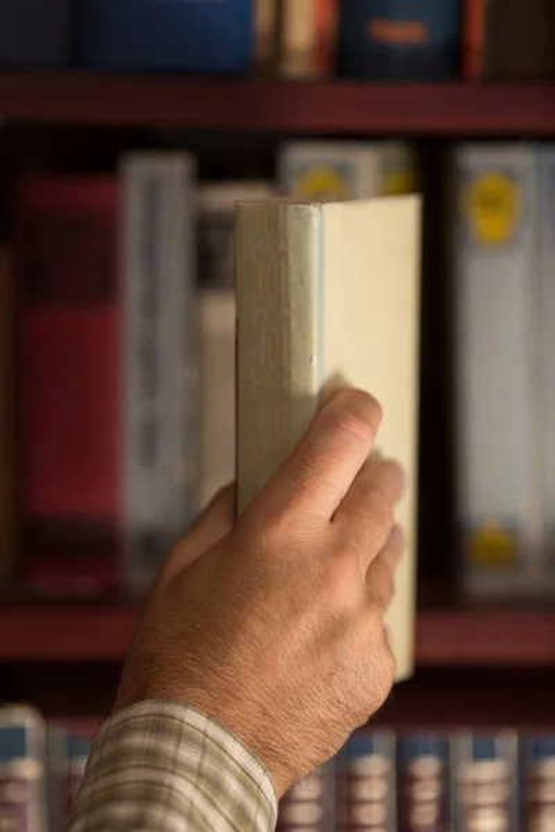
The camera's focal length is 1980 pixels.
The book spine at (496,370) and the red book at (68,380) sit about 25.1cm from each other.
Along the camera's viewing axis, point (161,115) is 109.9cm out.
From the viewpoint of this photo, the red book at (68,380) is 117.3cm away.
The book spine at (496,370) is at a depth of 114.5cm.
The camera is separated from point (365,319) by 96.5cm.
